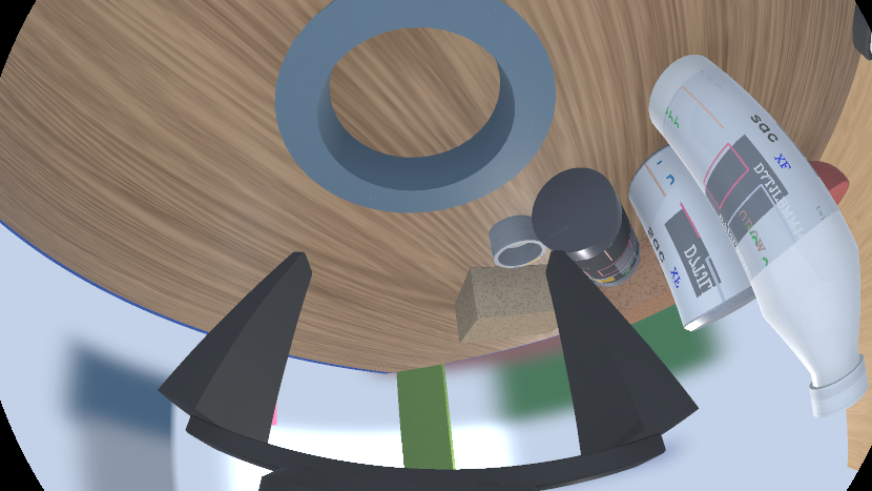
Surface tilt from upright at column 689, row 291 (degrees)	0 deg
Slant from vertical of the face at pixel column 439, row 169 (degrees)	0 deg
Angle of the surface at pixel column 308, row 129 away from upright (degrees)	90 deg
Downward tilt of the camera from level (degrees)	32 deg
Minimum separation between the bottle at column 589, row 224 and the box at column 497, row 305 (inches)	1 inch
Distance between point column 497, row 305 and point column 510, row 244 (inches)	3 inches
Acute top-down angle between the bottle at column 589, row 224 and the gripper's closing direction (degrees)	47 deg
